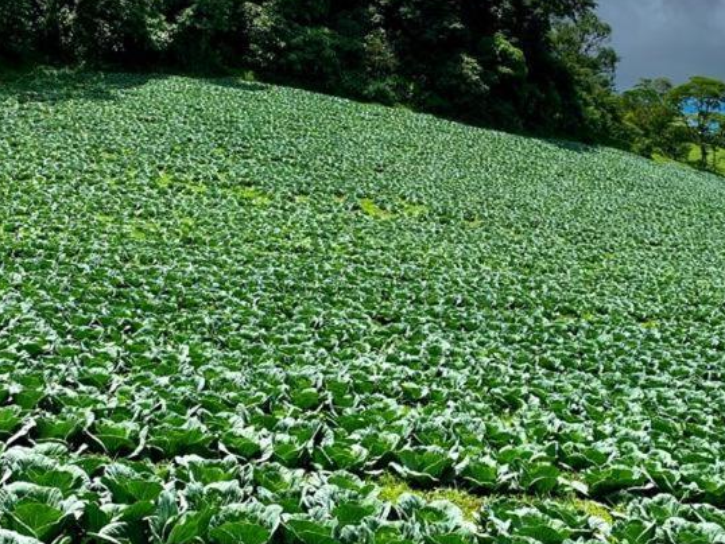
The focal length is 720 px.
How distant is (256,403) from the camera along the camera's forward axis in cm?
725

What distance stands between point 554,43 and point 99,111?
31.9 metres

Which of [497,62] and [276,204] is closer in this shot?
[276,204]

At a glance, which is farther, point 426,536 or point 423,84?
point 423,84

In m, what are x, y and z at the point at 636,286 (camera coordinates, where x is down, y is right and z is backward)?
(0.33, 6.05, -15.31)

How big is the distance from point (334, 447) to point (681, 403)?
467cm

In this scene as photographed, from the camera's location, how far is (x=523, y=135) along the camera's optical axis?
137 ft

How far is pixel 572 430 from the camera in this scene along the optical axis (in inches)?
290

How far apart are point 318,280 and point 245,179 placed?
30.2ft

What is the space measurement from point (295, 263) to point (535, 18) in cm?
3574

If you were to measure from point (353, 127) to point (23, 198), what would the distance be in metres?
16.9

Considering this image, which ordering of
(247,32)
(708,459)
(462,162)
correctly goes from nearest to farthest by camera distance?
(708,459) → (462,162) → (247,32)

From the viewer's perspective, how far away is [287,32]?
39.5 meters

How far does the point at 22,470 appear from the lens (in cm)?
489

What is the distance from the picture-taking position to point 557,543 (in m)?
4.70

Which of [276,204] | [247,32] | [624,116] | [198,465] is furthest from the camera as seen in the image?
[624,116]

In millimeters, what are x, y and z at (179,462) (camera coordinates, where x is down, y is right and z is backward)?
(1298, -1231, -5491)

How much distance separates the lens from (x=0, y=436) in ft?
20.0

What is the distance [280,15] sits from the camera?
130 ft

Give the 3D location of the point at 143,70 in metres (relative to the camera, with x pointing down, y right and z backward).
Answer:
(-10.11, -10.70, -36.71)

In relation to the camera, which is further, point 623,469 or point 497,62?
point 497,62

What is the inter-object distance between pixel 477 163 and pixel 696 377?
2051 centimetres

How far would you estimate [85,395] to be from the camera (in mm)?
6919
